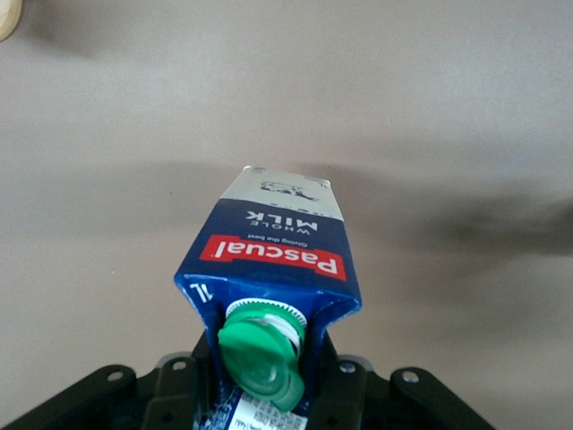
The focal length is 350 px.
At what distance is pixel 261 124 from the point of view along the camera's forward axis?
0.45 metres

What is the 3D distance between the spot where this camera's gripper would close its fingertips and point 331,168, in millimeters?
332

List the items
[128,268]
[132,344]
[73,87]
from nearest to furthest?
1. [73,87]
2. [128,268]
3. [132,344]

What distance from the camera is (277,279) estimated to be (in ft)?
0.42

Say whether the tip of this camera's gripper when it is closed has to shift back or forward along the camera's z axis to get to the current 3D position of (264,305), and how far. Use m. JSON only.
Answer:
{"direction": "back", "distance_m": 0.041}

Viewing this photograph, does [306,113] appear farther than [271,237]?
Yes

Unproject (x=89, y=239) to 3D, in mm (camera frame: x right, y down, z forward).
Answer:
(-290, 30, 499)

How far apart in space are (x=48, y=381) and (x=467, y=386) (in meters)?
0.70

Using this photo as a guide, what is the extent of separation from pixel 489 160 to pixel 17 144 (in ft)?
2.06

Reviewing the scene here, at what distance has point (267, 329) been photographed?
0.380ft

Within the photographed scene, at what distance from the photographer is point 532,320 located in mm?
531

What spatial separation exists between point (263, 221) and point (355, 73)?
322 mm

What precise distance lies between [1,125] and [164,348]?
15.26 inches

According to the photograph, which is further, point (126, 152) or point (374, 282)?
point (374, 282)

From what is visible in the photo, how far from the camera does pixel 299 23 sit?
16.15 inches

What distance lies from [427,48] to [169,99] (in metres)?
0.32

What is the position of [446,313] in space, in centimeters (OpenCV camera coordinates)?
(24.1, 14.4, 52.9)

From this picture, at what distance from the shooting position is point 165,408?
0.09 meters

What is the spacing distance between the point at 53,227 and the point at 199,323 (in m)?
0.25

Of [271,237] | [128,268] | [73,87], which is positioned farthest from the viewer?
[128,268]

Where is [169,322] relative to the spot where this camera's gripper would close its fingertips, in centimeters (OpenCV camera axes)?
(-17.7, 10.1, 37.6)

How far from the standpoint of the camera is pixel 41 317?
21.28 inches

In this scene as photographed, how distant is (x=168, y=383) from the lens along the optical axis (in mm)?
106

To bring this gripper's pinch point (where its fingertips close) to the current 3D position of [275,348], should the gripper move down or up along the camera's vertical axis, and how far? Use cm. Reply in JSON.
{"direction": "up", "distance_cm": 1.9}

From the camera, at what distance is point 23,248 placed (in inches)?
19.85

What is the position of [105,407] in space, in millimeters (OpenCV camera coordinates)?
(-53, 54, 98)

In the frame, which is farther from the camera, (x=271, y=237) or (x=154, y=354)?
(x=154, y=354)
